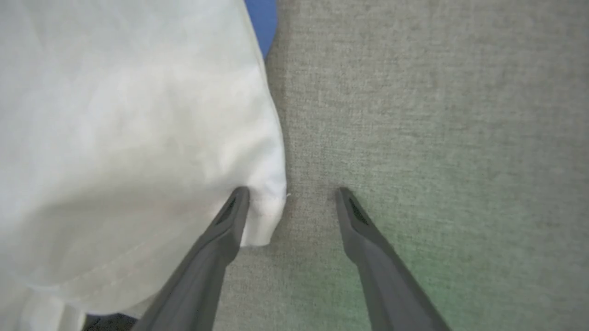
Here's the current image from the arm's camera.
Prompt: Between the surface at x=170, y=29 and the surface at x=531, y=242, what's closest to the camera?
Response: The surface at x=531, y=242

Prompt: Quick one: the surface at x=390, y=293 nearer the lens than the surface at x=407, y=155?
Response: Yes

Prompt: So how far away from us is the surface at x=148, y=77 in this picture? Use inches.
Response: 4.0 inches

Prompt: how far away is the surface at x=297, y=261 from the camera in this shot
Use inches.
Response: 3.9 inches

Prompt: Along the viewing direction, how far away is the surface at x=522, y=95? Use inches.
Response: 3.0 inches

